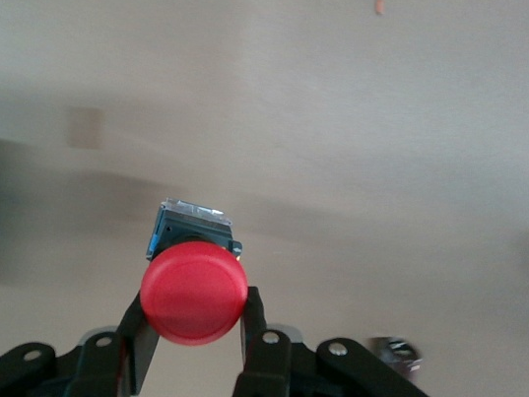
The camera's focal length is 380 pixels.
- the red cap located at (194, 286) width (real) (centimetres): 3.8
